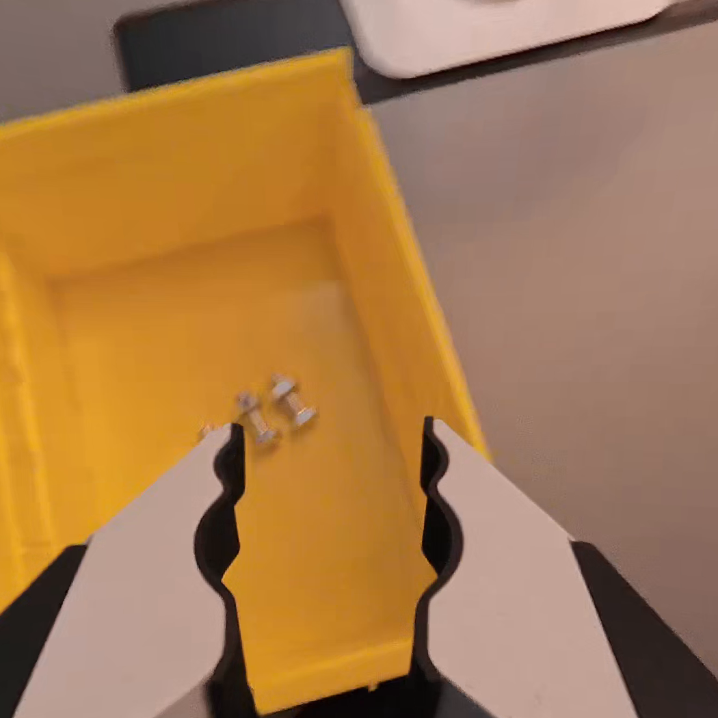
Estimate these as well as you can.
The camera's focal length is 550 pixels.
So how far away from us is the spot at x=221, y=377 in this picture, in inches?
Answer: 13.4
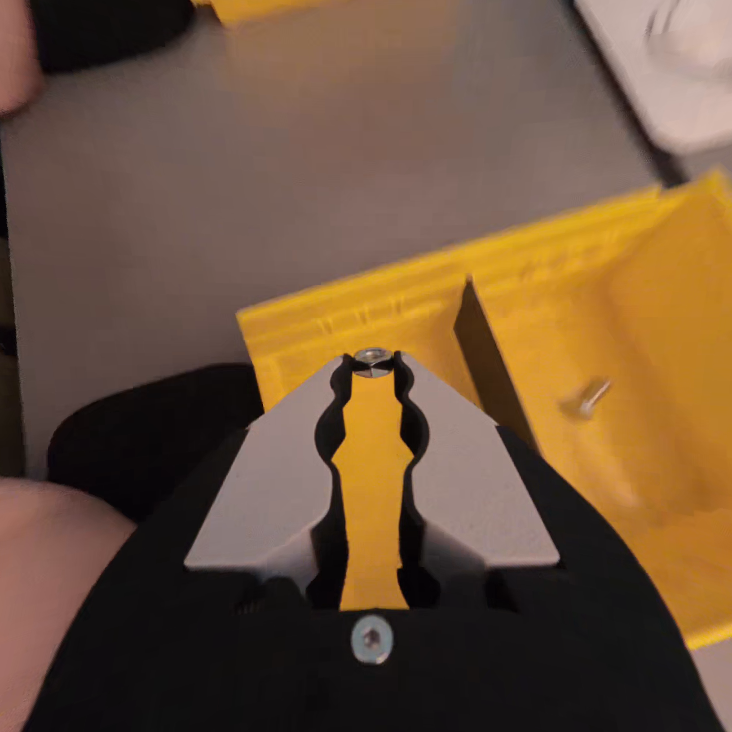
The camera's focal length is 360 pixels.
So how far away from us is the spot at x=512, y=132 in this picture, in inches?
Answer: 13.6
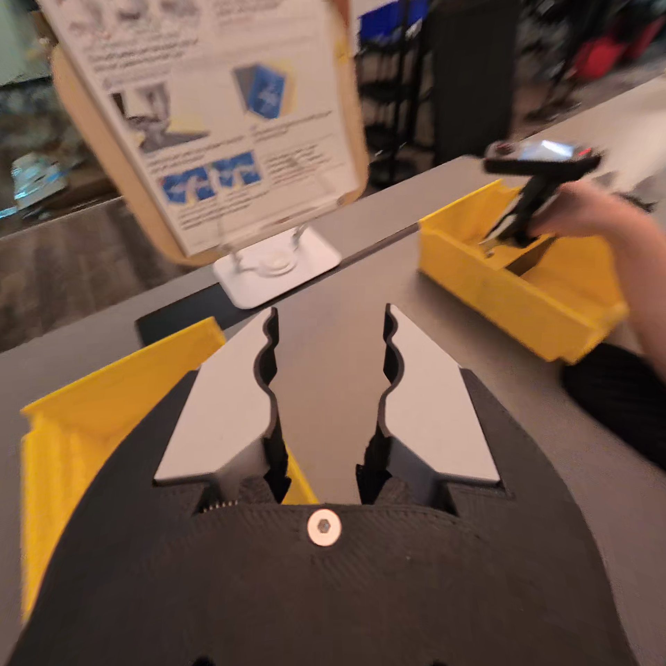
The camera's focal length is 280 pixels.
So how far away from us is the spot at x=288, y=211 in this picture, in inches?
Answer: 16.3
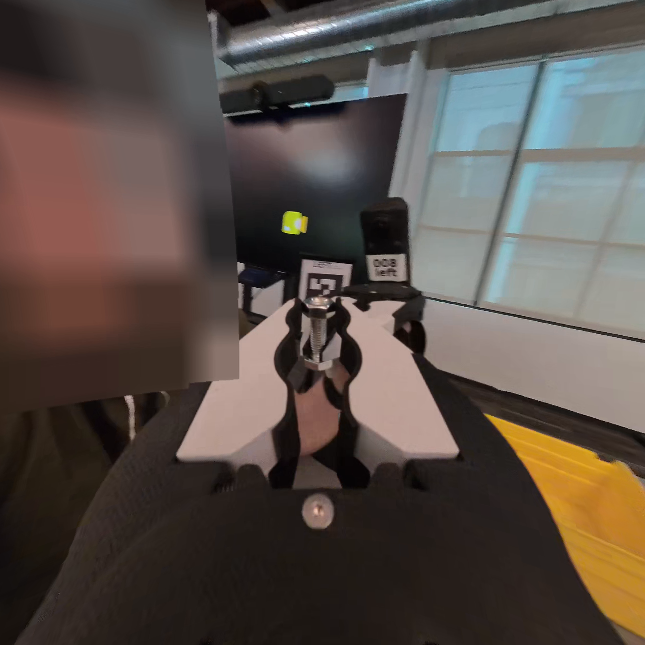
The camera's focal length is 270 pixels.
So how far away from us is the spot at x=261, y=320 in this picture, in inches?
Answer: 86.3
